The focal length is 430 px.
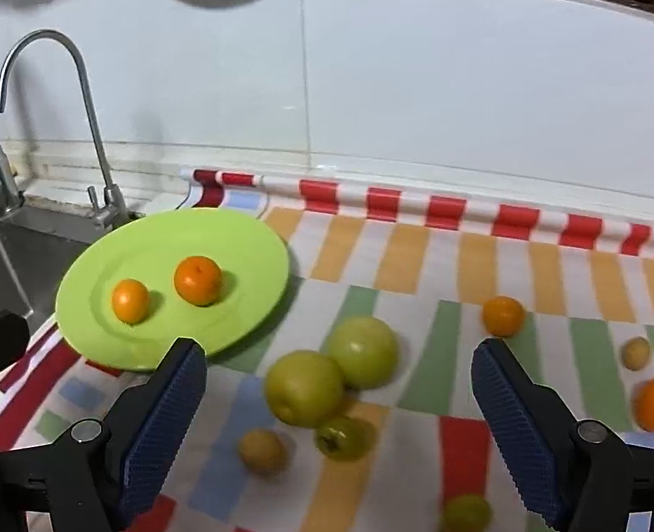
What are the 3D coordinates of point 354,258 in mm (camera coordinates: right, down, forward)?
(25, -7, 408)

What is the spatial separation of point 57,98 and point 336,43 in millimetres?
439

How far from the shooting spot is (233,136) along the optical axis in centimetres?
47.5

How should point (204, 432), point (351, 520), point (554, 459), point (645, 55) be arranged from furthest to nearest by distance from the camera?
point (645, 55)
point (204, 432)
point (351, 520)
point (554, 459)

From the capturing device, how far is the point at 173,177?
519 millimetres

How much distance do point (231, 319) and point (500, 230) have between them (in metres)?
0.278

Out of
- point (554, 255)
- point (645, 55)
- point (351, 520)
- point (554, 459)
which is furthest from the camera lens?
point (554, 255)

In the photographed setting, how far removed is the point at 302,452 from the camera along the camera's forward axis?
0.253 meters

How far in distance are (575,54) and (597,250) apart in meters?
0.205

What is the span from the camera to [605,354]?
29.1 cm

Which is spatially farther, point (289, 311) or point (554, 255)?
point (554, 255)

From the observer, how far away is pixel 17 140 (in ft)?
1.964

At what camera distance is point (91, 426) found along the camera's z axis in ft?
0.246

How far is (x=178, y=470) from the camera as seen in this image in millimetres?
239

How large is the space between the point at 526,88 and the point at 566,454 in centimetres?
37.1

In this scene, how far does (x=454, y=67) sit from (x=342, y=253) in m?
0.208

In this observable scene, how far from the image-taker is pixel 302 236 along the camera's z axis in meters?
0.440

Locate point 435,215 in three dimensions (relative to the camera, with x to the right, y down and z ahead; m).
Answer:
(0.112, -0.051, 0.434)

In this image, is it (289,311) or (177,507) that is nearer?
(177,507)

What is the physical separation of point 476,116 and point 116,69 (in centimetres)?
43.6

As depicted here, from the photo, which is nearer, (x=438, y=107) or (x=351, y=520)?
(x=351, y=520)

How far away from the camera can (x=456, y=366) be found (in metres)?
0.302

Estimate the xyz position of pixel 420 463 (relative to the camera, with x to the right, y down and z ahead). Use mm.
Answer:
(56, 122, 242)
